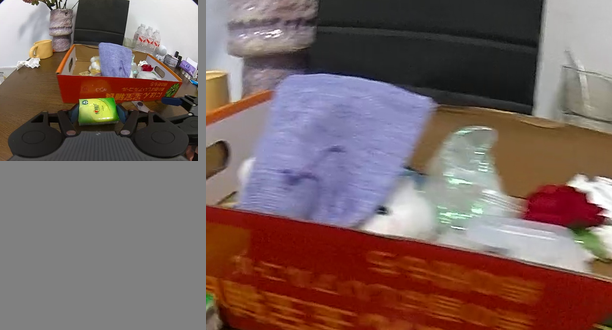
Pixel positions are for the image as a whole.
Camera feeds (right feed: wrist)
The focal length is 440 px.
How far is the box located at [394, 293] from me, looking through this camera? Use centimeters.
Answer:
15.7 centimeters.
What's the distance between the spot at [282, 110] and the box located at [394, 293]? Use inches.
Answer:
5.1 inches.
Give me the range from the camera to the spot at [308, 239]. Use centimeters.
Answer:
15.8 centimeters.
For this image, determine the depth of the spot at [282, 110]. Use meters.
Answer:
0.238 meters.
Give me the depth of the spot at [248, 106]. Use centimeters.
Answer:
36.1 centimeters.
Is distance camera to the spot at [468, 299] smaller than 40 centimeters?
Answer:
Yes.
